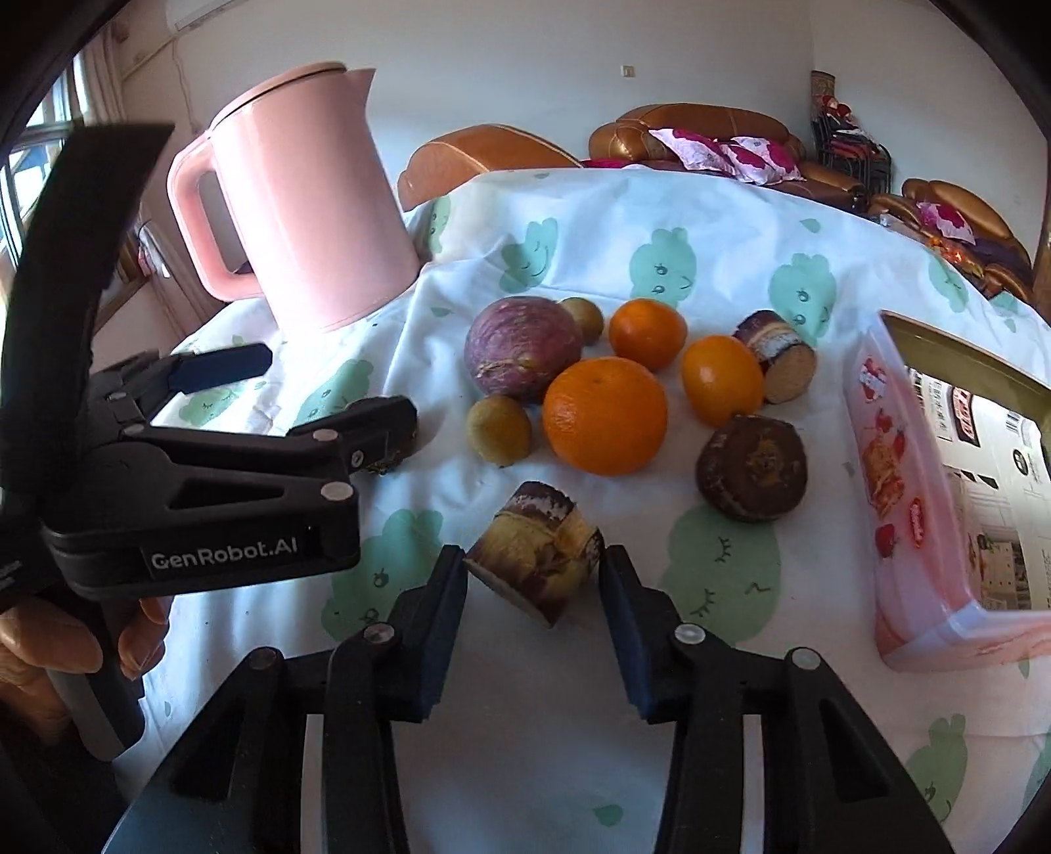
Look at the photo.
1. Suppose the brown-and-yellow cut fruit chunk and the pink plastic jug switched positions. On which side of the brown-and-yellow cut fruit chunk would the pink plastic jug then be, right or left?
right
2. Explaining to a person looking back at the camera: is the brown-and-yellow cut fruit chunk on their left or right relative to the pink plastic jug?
left
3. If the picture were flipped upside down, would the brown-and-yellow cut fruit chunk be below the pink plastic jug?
no
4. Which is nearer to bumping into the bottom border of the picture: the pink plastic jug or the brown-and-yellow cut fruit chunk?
the brown-and-yellow cut fruit chunk
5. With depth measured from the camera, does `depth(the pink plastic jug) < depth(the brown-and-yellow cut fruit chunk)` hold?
no
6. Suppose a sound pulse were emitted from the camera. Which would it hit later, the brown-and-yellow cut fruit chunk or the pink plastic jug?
the pink plastic jug
